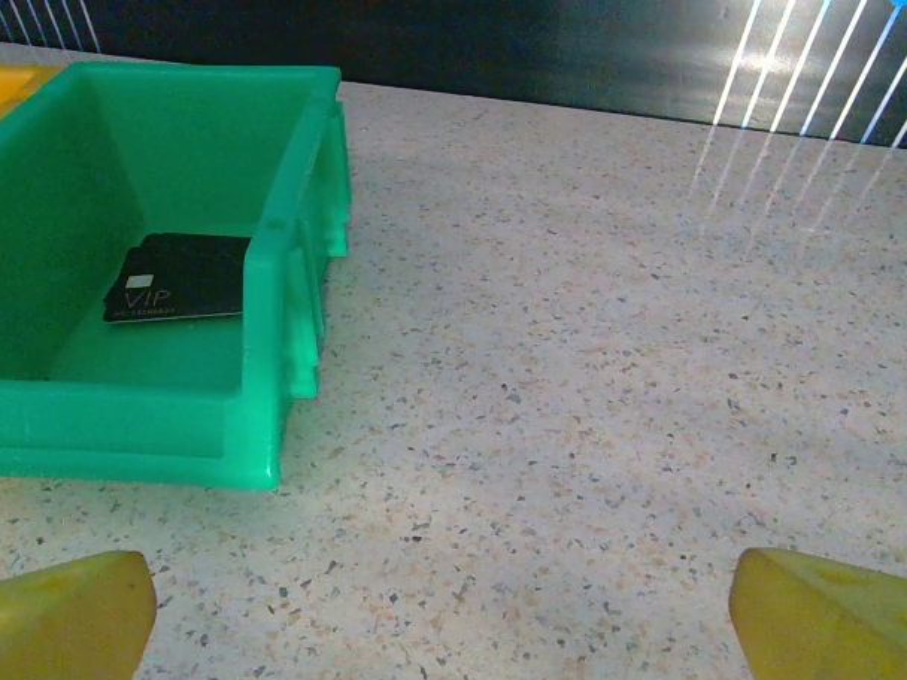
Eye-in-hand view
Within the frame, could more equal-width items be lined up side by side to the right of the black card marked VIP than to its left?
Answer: yes
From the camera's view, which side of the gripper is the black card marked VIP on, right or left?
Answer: left
